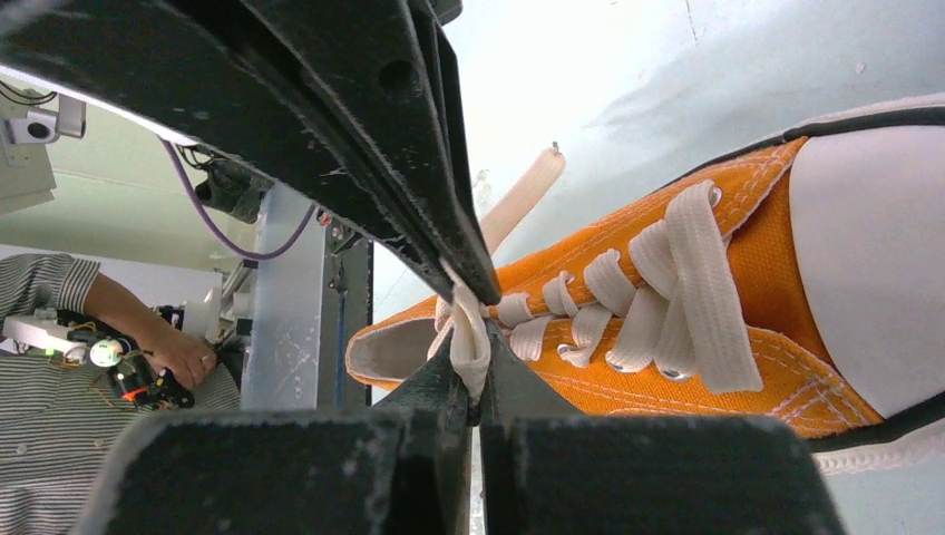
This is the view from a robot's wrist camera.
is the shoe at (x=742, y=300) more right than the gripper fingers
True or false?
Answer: True.
